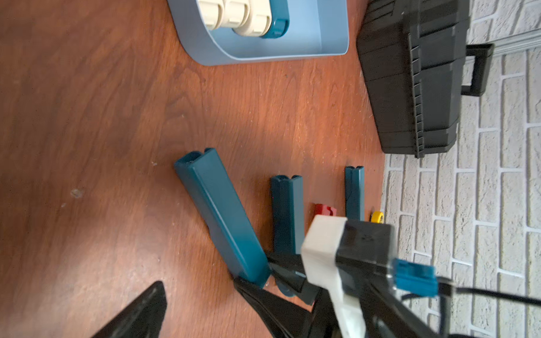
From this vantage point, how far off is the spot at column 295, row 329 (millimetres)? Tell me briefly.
The depth of the spot at column 295, row 329 is 141 millimeters.
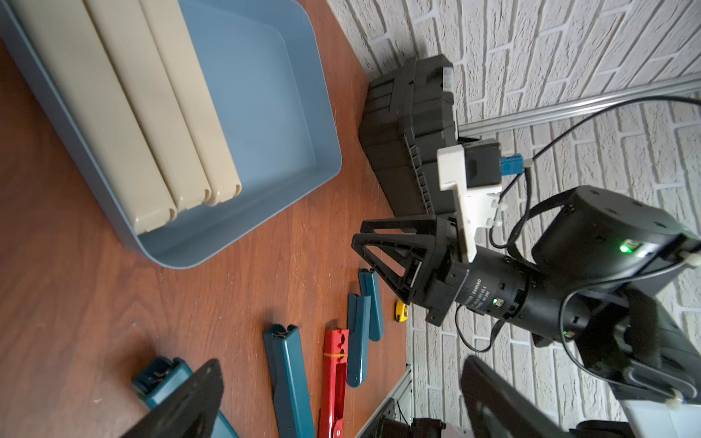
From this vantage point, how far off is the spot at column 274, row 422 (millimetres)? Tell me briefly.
The depth of the spot at column 274, row 422 is 277 millimeters.
